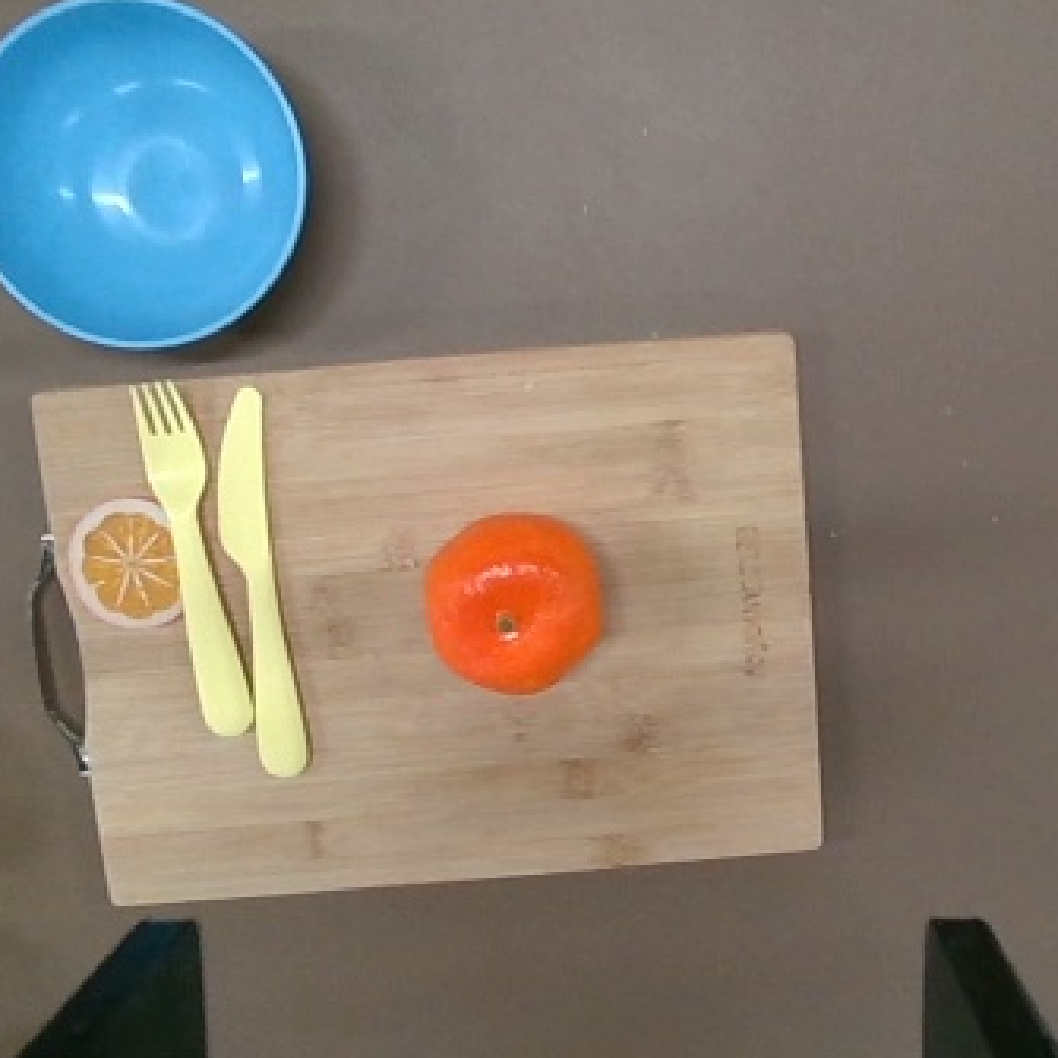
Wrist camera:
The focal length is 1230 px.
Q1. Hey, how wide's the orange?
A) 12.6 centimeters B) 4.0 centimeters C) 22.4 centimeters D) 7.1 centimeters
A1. D) 7.1 centimeters

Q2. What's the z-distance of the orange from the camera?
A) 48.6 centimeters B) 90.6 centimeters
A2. A) 48.6 centimeters

